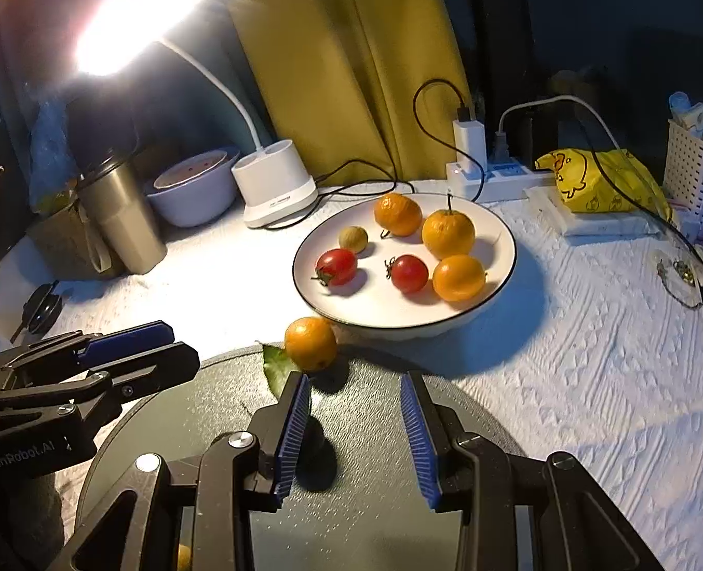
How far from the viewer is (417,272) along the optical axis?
223 mm

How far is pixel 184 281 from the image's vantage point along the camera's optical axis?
1.082ft

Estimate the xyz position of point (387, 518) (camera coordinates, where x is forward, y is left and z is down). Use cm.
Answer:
(12.6, -1.7, 11.3)

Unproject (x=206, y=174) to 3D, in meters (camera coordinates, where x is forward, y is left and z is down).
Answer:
(0.367, 0.186, -0.144)

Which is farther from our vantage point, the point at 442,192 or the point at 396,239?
the point at 442,192

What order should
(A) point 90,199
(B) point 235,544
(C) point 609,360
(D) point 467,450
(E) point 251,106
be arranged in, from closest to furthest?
(B) point 235,544 < (D) point 467,450 < (C) point 609,360 < (A) point 90,199 < (E) point 251,106

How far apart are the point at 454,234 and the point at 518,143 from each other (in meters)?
0.196

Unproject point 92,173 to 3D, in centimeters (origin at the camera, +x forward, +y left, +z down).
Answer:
(27.1, 30.8, -13.7)

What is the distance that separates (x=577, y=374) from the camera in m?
0.157

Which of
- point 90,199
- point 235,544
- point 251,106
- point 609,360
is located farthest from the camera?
point 251,106

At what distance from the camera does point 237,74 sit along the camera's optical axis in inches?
14.14

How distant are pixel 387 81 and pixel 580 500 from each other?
395 mm

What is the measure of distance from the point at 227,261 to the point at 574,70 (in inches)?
21.22

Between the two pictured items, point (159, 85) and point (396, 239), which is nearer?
point (396, 239)

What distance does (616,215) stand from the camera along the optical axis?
0.746 feet

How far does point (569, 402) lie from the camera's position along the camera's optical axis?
14.6 centimetres

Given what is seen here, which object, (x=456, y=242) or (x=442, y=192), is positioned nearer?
(x=456, y=242)

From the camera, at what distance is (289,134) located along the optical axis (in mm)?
402

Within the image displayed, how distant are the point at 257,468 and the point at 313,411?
0.116 meters

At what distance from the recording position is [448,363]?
0.624 feet

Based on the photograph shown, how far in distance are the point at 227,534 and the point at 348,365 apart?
0.160 meters

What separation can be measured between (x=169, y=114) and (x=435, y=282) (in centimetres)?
51.5

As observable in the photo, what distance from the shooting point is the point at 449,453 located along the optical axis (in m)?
0.074
